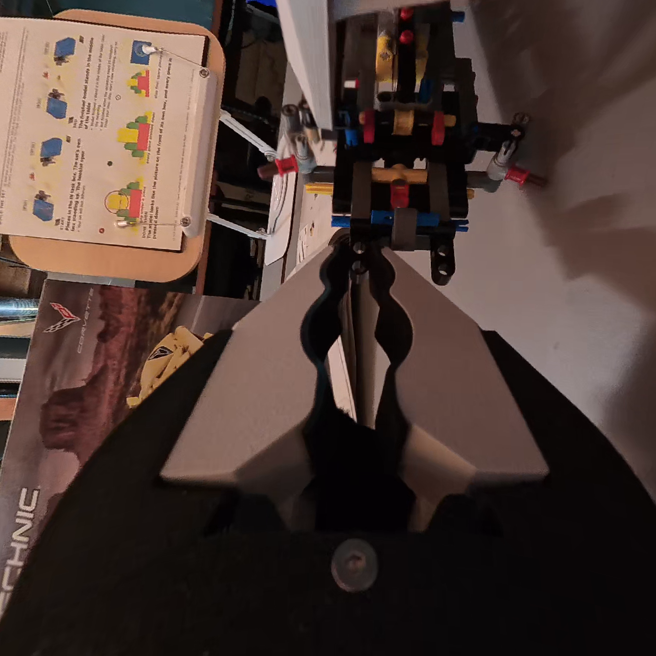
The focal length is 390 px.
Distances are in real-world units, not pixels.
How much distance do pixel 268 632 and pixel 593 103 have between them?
17.6 centimetres

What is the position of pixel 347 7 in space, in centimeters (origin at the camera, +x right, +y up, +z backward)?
(0.6, 8.9, -9.9)

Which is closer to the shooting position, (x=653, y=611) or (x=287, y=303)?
(x=653, y=611)

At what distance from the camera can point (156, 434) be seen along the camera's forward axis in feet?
0.249

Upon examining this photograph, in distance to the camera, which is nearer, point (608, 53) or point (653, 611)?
point (653, 611)

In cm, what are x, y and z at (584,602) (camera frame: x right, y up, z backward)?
(3.1, -3.3, -4.7)

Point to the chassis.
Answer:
(399,156)

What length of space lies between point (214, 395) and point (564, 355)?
0.400ft

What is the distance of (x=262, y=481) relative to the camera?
0.224 ft

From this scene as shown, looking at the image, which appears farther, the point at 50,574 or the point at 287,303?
the point at 287,303

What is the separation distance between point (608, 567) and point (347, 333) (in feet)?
0.788

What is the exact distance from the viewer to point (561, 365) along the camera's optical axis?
136 millimetres

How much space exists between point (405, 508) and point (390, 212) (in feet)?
0.369

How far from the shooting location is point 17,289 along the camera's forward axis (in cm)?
390.6

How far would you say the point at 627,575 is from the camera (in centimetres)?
5.2

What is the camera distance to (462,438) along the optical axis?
0.070 meters

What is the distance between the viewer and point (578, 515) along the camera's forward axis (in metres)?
0.058

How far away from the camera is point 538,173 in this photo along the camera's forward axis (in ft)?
0.489
